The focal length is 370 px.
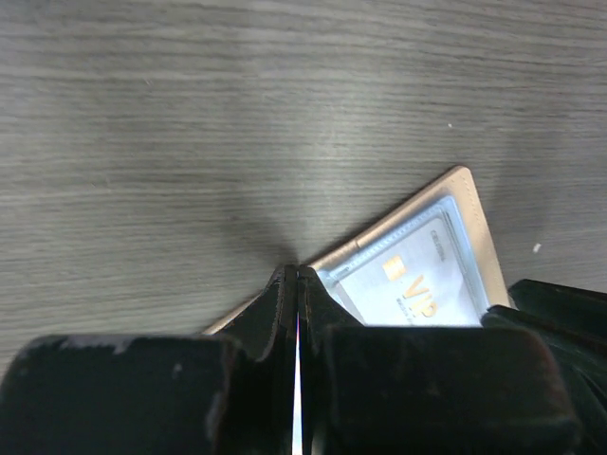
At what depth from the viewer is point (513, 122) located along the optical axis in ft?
0.517

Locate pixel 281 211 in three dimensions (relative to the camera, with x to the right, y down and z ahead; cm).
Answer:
(-0.9, -0.7, 14.3)

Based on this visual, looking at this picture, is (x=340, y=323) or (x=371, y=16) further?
(x=371, y=16)

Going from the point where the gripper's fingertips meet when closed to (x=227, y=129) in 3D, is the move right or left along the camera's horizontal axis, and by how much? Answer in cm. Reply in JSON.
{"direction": "left", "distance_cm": 2.3}

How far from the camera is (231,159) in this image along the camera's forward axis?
0.129 metres

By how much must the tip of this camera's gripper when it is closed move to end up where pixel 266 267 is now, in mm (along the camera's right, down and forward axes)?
(-12, -3, 3)

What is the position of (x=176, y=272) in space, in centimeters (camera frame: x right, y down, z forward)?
(-4.8, 1.6, 14.1)

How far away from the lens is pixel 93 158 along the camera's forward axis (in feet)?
0.381

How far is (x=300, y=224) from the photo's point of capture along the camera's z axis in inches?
5.83

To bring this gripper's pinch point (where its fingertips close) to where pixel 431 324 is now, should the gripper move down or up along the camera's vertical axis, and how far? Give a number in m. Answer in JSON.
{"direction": "down", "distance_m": 0.028}

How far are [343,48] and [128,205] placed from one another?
9.0cm

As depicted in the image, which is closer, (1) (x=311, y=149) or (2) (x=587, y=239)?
(1) (x=311, y=149)

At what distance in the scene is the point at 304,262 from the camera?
156 mm

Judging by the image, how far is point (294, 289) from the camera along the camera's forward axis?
0.115 metres

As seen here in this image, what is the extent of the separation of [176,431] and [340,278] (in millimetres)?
129

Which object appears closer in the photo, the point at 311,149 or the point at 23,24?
the point at 23,24

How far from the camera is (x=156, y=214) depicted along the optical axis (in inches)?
5.10

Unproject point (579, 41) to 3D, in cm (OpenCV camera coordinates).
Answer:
(11.2, -7.7, 15.0)

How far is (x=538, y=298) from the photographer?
16.8 cm

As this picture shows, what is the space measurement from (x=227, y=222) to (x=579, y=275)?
0.210m

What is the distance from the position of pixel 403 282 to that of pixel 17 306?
0.149m

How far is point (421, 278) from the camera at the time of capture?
16.8 centimetres

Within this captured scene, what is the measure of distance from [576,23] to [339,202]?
4.63 inches

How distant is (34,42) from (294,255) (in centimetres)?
10.7

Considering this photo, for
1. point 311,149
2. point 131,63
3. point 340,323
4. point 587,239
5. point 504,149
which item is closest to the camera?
point 340,323

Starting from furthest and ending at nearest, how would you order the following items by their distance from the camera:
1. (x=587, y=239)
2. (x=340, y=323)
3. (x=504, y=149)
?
(x=587, y=239)
(x=504, y=149)
(x=340, y=323)

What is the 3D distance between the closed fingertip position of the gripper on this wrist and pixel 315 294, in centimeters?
4.0
